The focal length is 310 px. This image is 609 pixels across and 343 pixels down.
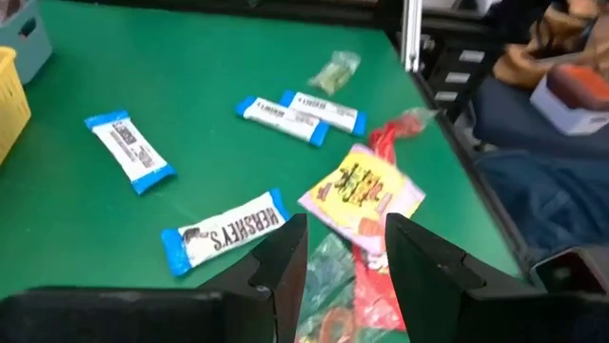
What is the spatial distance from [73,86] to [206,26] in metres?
0.185

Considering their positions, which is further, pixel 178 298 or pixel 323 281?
pixel 323 281

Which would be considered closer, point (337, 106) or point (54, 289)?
point (54, 289)

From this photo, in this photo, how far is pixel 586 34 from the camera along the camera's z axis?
3.191ft

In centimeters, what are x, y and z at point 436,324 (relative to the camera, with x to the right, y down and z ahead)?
(2.9, 3.3, 6.8)

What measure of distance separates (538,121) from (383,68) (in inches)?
30.62

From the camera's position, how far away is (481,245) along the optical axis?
0.262 m

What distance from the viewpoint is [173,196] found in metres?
0.243

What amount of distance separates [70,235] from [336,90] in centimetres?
28.9

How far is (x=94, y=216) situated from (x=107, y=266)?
42mm

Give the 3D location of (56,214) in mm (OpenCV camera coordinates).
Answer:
(-180, 29, 218)

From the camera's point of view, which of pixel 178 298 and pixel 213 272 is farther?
pixel 213 272

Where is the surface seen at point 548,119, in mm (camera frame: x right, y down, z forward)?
(739, -169, 933)

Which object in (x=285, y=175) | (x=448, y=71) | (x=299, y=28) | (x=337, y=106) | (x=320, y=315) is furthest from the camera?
(x=448, y=71)

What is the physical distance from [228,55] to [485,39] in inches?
17.22

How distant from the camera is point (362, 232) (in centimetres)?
23.6

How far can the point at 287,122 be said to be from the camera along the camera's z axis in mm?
307

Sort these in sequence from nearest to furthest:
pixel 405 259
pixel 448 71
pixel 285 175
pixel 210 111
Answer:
pixel 405 259 → pixel 285 175 → pixel 210 111 → pixel 448 71

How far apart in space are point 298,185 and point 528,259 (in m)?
0.202

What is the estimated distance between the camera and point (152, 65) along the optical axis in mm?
341

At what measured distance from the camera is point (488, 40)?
0.525 metres

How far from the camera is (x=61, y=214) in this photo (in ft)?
0.718

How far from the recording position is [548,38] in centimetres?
98.3
